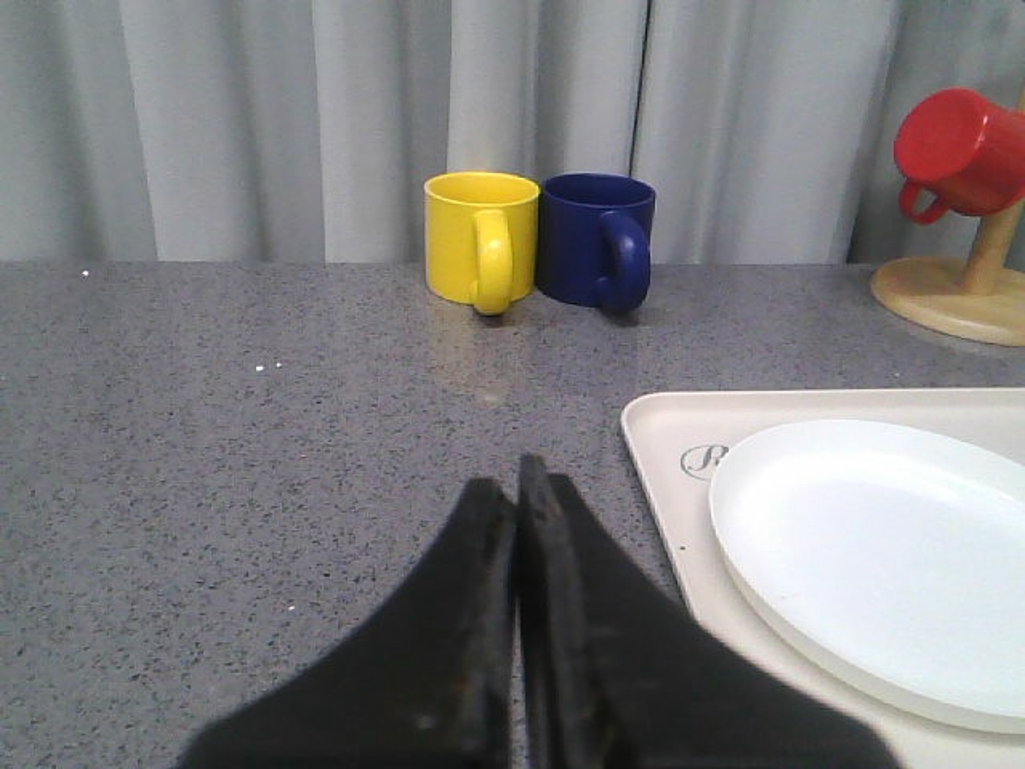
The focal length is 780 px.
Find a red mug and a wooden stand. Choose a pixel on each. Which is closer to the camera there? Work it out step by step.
Red mug: at (958, 148), depth ≈ 51.3 cm
Wooden stand: at (972, 300), depth ≈ 60.8 cm
Compare the depths: 51.3 < 60.8
Closer: red mug
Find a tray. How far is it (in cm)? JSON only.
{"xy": [678, 433], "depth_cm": 45.0}
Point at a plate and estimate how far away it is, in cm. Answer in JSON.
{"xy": [870, 537], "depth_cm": 37.4}
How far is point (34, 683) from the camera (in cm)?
29.1
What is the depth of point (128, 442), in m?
0.426
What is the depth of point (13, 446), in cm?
42.0
